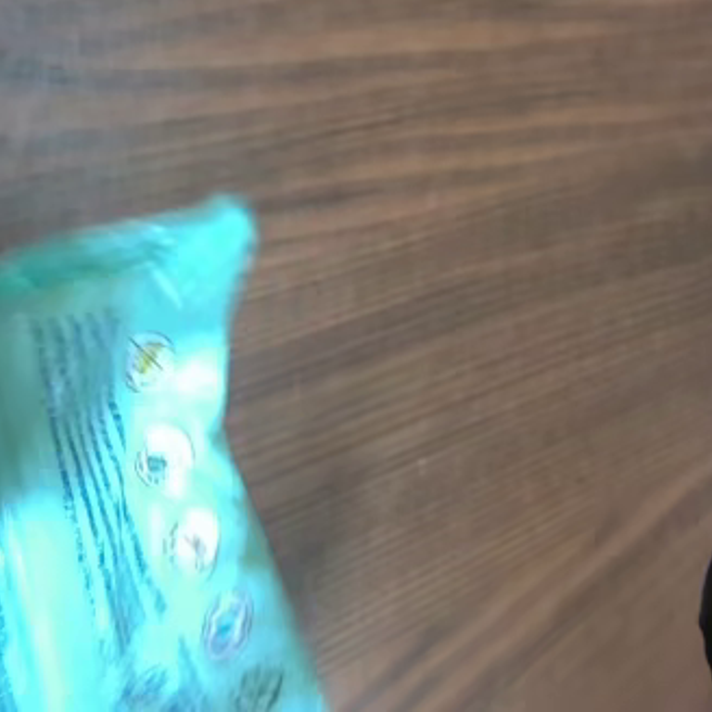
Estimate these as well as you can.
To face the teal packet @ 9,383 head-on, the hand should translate 5.0 cm left and 1.3 cm up.
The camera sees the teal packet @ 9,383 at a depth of 11.5 cm.
